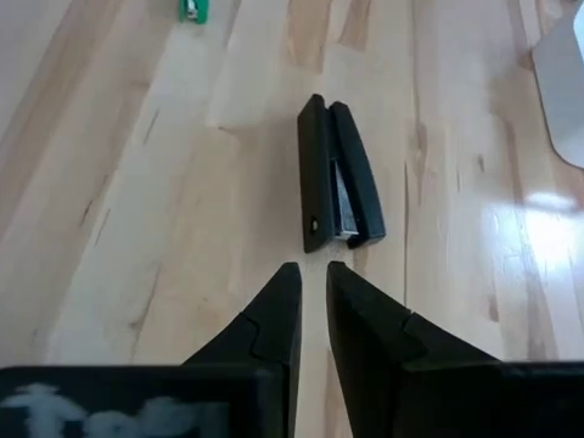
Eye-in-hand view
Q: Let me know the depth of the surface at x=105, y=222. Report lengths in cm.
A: 24.9 centimetres
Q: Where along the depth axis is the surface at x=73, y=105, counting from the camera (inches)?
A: 10.7 inches
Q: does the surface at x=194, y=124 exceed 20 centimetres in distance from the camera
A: Yep
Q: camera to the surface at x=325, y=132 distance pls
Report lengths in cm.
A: 29.9 centimetres
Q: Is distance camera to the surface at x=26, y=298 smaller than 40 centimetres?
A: Yep
